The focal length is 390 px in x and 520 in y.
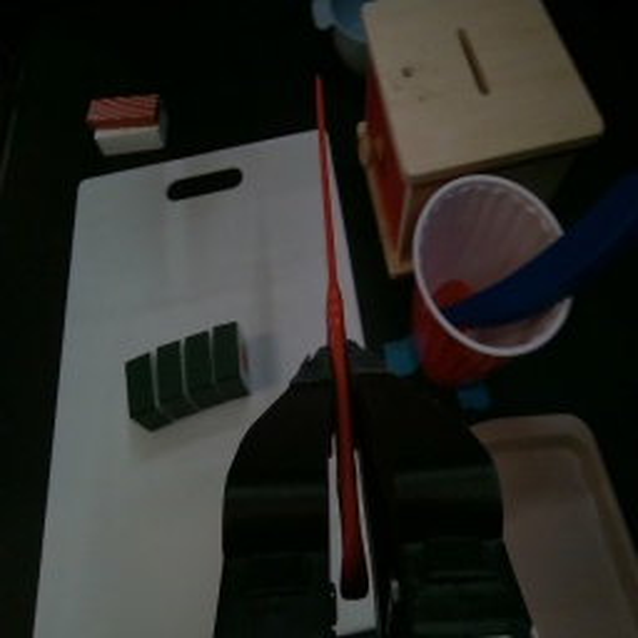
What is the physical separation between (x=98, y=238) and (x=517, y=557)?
41.8 cm

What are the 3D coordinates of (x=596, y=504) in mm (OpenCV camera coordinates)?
(202, 102, 283)

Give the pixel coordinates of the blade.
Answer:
[332, 225]

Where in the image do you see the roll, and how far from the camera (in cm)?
(185, 375), 29.0 cm

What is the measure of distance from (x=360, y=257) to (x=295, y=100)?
17.3cm

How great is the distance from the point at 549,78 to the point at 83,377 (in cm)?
42.0

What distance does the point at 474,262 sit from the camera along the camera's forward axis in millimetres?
309

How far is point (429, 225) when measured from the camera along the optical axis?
267mm

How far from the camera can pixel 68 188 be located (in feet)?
1.33

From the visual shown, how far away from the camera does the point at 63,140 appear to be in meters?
0.43

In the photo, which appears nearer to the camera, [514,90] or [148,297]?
[514,90]

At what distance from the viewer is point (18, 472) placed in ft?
1.01

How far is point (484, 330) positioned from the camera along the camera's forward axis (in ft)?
0.97

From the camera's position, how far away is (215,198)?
39.2cm

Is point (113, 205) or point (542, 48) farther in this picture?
point (113, 205)

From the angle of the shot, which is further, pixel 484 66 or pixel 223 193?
pixel 223 193

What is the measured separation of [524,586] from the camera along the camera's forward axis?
266 mm

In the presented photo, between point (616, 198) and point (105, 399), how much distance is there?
14.67 inches

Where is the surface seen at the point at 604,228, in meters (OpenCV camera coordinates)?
(0.155, -0.038, 0.212)
